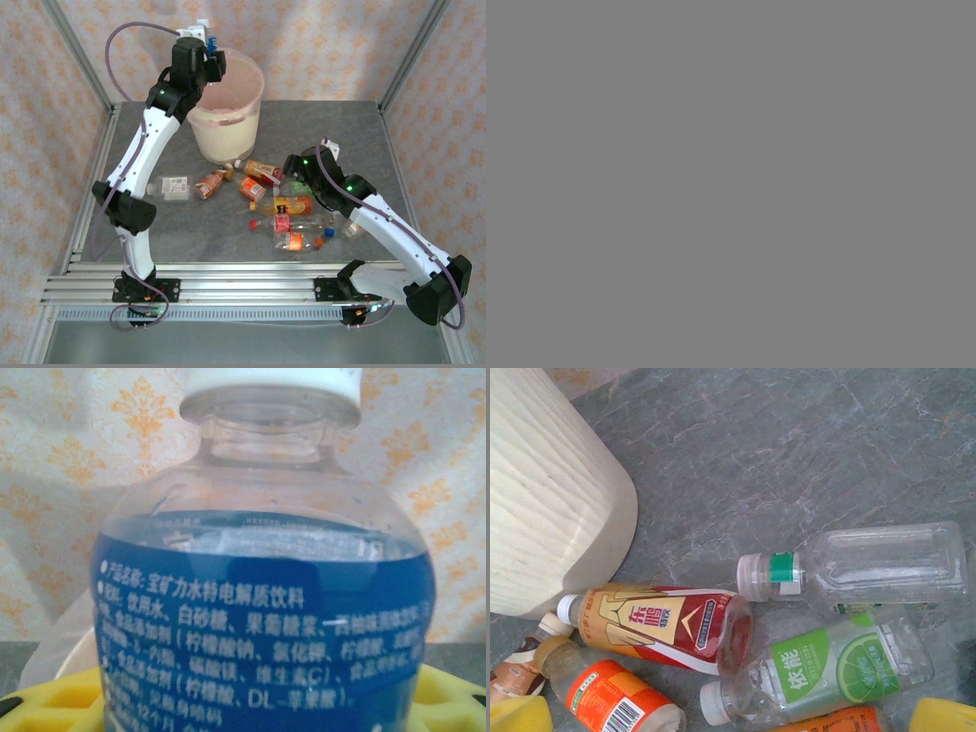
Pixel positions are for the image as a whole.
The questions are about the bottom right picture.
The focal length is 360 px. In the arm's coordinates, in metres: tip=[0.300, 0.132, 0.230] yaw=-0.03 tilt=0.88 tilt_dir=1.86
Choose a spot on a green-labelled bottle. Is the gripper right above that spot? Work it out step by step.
Green-labelled bottle: at (828, 673)
Going straight down, the gripper lands at: (820, 716)
Offset right in the image ~ 0.008 m
Offset up in the image ~ 0.026 m
Image right, in the arm's axes = (cos(yaw), sin(yaw)) = (cos(-0.03), sin(-0.03)) = (1.000, -0.030)
Image up, in the arm's axes = (-sin(yaw), cos(yaw)) = (0.030, 1.000)
Move = offset right * image right + offset up * image up = 0.008 * (1.000, -0.030) + 0.026 * (0.030, 1.000) = (0.009, 0.026) m
Target = tip + move = (0.300, 0.132) + (0.009, 0.026) = (0.309, 0.158) m
Length of the move = sqrt(0.009**2 + 0.026**2) = 0.028 m
Lined up (within 0.02 m)? 0.028 >= 0.02, so no
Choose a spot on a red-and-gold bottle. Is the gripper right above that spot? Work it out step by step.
Red-and-gold bottle: at (661, 627)
Going straight down, the gripper lands at: (820, 716)
Offset right in the image ~ -0.112 m
Offset up in the image ~ 0.065 m
Image right, in the arm's axes = (cos(yaw), sin(yaw)) = (cos(-0.03), sin(-0.03)) = (1.000, -0.030)
Image up, in the arm's axes = (-sin(yaw), cos(yaw)) = (0.030, 1.000)
Move = offset right * image right + offset up * image up = -0.112 * (1.000, -0.030) + 0.065 * (0.030, 1.000) = (-0.110, 0.068) m
Target = tip + move = (0.300, 0.132) + (-0.110, 0.068) = (0.190, 0.200) m
Length of the move = sqrt((-0.110)**2 + 0.068**2) = 0.129 m
Lined up (within 0.02 m)? 0.129 >= 0.02, so no
